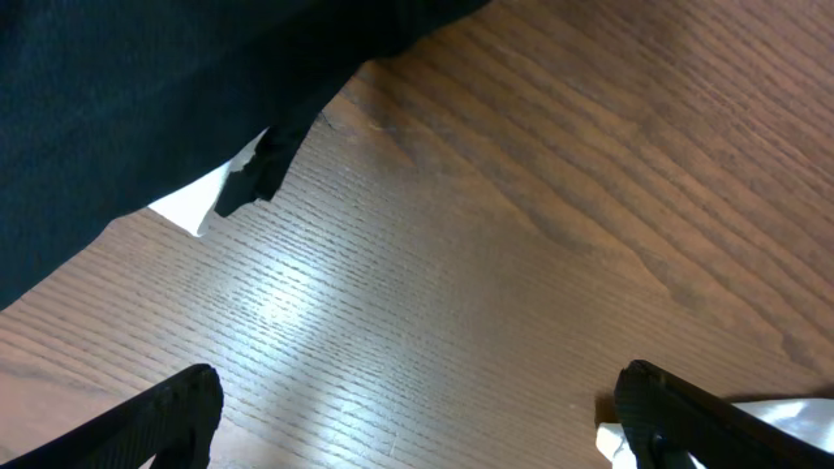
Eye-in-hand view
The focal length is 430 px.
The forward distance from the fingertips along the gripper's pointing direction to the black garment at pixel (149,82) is 3.7 centimeters.
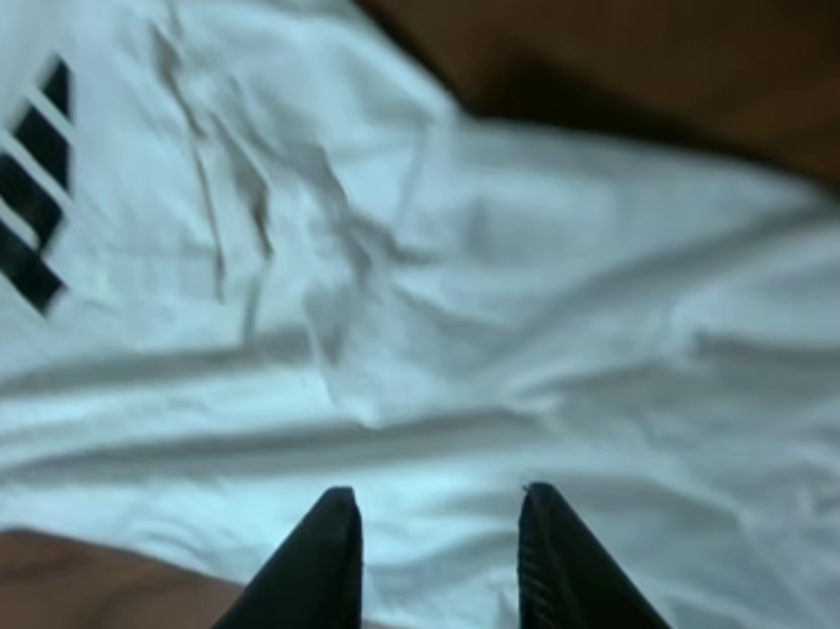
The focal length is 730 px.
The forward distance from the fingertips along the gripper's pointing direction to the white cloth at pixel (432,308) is 20.5 centimeters.
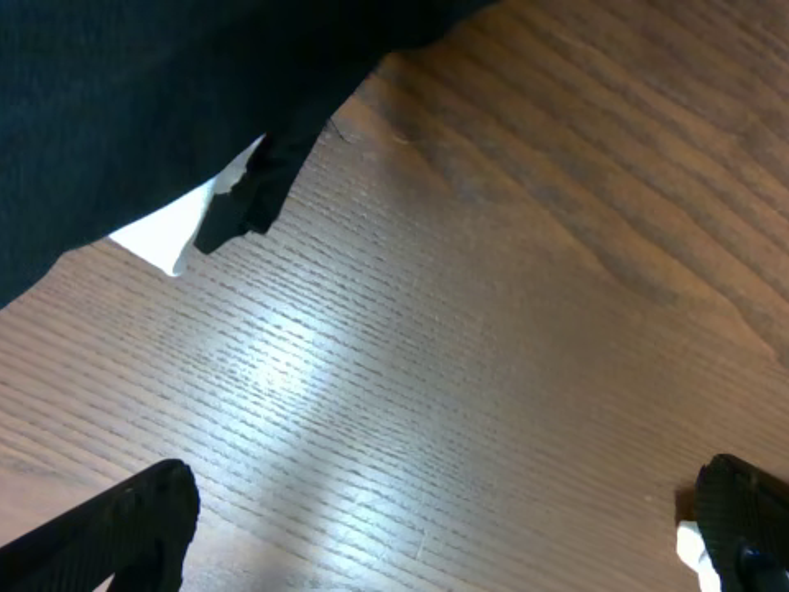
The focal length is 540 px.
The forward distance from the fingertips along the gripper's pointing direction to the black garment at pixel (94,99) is 3.4 centimeters.
